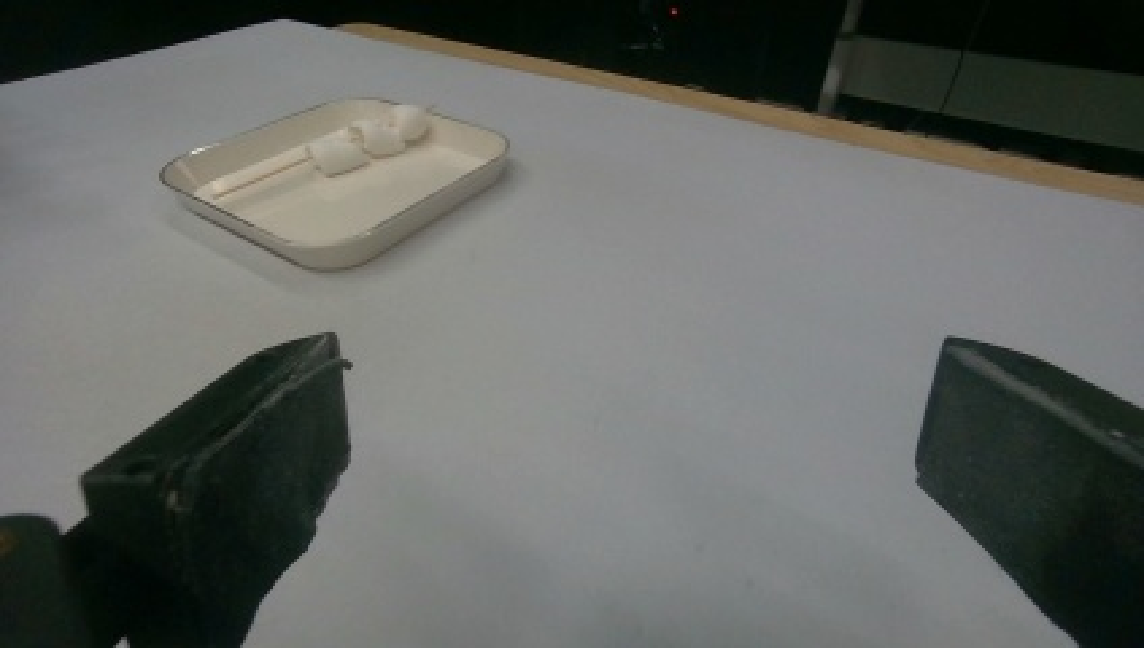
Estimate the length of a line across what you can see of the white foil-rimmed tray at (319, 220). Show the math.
Actual span ≈ 15.8 cm
Edges: (221, 226), (488, 132)
Apparent span = sqrt((488 - 221)^2 + (226 - 132)^2) = 283 px
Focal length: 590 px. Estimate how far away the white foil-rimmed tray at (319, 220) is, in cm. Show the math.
Depth = focal length * actual span / apparent span = 590 * 15.8 / 283 = 32.9 cm
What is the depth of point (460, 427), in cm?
20.6
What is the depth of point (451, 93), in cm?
46.2
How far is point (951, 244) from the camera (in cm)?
29.5
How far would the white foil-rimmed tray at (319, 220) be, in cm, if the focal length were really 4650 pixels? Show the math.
Depth = focal length * actual span / apparent span = 4650 * 15.8 / 283 = 259.6 cm
